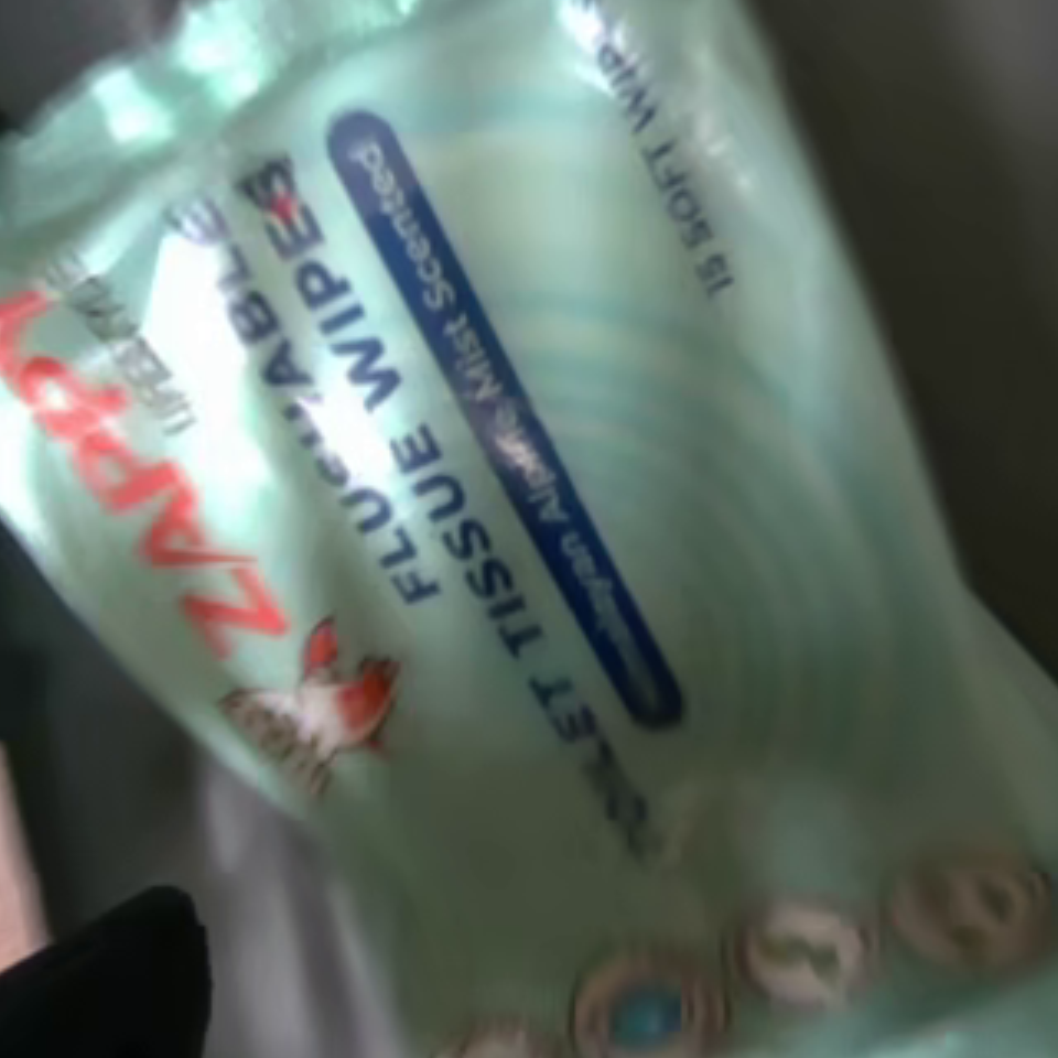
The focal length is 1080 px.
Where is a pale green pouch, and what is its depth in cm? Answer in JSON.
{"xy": [375, 332], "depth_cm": 7.6}
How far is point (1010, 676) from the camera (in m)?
0.091
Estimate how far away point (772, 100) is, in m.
0.074
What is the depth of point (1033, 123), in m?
0.092
